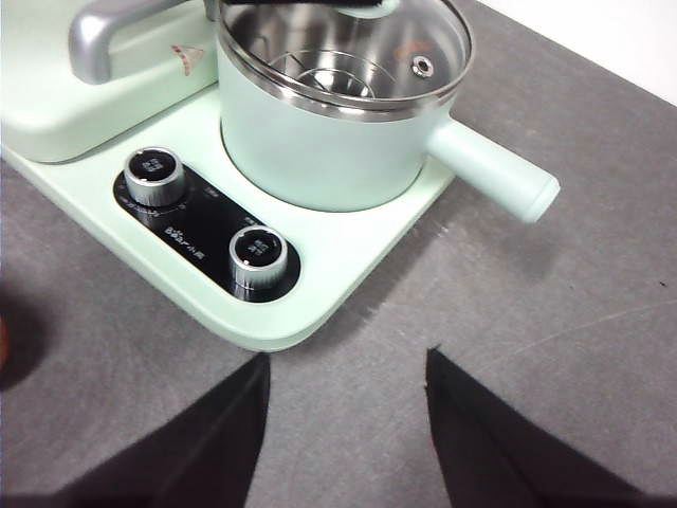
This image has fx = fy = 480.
**Question:** how much behind the point at (176, 328) is the point at (443, 169)
Give it in millimeters. Roughly is fine.
**Answer:** The distance from the camera to the point at (443, 169) exceeds that to the point at (176, 328) by 53 mm.

**Question:** What's the spatial distance between the point at (650, 201) and the point at (176, 328) (millimeters)? Roughly is fine.
**Answer:** The distance from the point at (650, 201) to the point at (176, 328) is 460 mm.

**Question:** I'd like to know which is nearer the camera: the point at (201, 270) or the point at (650, 201).
**Answer:** Between the point at (201, 270) and the point at (650, 201), the one that comes first in depth is the point at (201, 270).

**Question:** Which is the closer of the two, the point at (618, 174) or the point at (391, 285)?
**Answer:** Measured from the camera, the closer of the point at (618, 174) and the point at (391, 285) is the point at (391, 285).

**Question:** What's the depth to the point at (242, 137) (millimeters)? Roughly is fine.
**Answer:** From the look of it, the point at (242, 137) is 301 mm from the camera.

